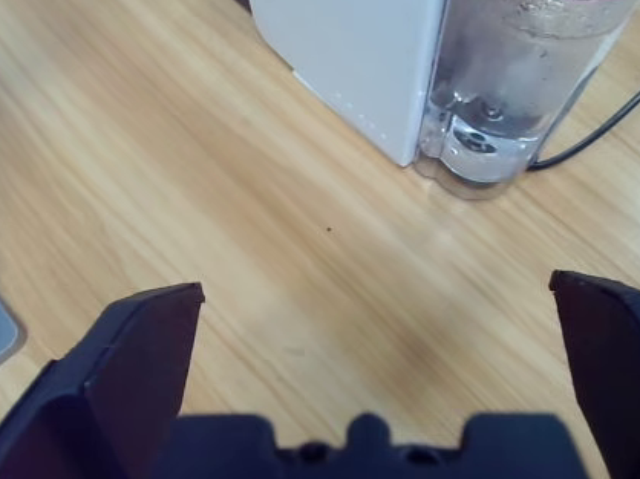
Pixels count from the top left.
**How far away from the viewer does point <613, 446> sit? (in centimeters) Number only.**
8

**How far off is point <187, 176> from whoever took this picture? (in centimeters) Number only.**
36

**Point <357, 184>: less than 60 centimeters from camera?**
Yes

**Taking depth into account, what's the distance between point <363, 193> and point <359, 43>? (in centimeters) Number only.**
10

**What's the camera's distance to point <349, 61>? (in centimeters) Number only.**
32

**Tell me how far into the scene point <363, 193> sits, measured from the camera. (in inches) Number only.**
14

